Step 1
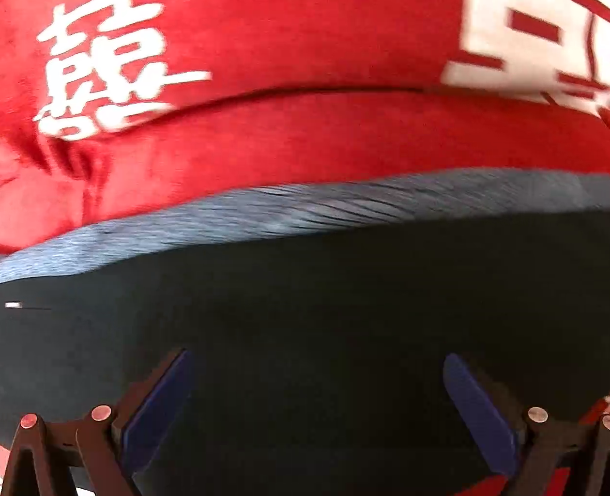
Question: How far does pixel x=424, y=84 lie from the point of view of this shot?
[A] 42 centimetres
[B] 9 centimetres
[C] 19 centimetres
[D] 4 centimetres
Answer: C

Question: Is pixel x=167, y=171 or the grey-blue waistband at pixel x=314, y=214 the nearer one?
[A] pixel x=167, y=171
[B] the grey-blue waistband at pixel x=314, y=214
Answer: B

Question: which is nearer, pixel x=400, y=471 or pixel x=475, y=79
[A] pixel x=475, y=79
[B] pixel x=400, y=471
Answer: B

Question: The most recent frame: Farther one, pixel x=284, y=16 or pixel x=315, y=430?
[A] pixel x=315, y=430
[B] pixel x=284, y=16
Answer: B

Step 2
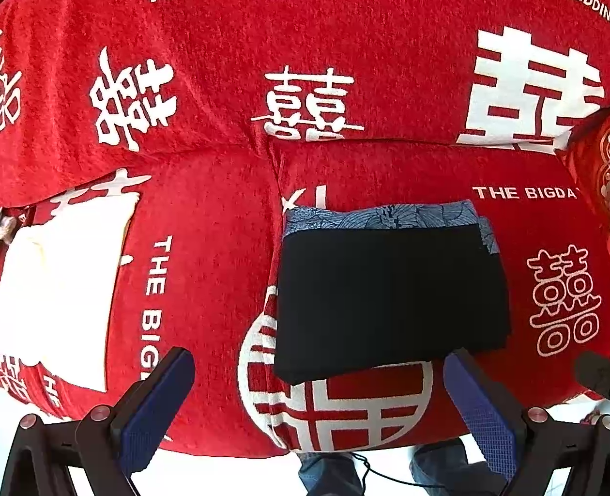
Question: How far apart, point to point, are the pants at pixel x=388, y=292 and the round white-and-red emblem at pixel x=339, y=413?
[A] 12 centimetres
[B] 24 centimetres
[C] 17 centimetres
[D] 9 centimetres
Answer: C

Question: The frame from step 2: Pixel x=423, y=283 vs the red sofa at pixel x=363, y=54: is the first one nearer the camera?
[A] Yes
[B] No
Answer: A

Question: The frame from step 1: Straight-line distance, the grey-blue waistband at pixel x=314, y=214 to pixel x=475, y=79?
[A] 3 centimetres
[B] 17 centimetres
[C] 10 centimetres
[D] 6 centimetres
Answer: B

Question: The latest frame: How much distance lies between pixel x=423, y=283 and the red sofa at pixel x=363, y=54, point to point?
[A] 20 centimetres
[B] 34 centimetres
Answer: B

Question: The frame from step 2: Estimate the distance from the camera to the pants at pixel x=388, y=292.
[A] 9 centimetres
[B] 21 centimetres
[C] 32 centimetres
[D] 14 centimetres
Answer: C

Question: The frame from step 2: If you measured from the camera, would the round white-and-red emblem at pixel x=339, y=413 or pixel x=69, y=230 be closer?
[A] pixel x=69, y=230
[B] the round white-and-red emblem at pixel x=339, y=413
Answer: B

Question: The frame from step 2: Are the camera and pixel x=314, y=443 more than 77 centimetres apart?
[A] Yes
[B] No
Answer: B

